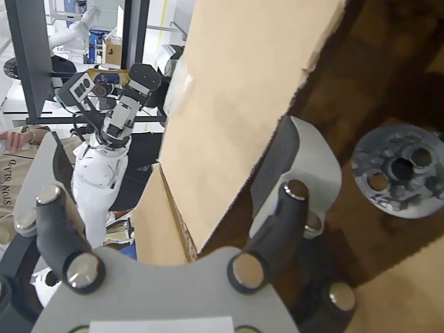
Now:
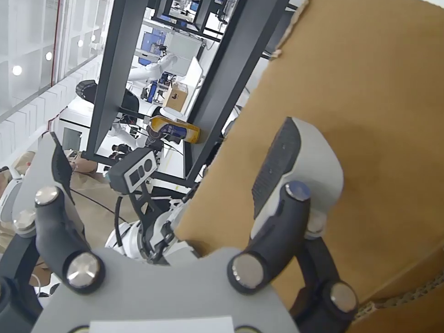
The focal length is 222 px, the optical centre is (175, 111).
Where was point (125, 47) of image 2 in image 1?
[29, 9]
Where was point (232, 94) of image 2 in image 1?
[141, 28]
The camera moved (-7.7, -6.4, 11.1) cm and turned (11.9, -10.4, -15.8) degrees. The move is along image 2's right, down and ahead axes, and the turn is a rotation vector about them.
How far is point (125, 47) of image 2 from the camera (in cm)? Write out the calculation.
Same point in image 1: (29, 9)
Lens distortion: too large to triangulate
Depth ≈ 62.1 cm
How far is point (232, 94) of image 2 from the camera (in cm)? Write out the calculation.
Same point in image 1: (141, 28)
Lens distortion: small
Corrected for the turn = (141, 28) rotated by (-11.9, 10.4, 15.8) degrees = (198, 77)
Parallax in x = 198 − 232 = -34 px
Pixels from centre = 198 − 175 = 23 px
Depth = (focal length × move right − pixels from centre × move ahead) / parallax = (222 × (-7.7) − 23 × 11.1) / (-34) = (-1709.4 − 255.3) / (-34) = -1964.7 / (-34) = 57.8 cm
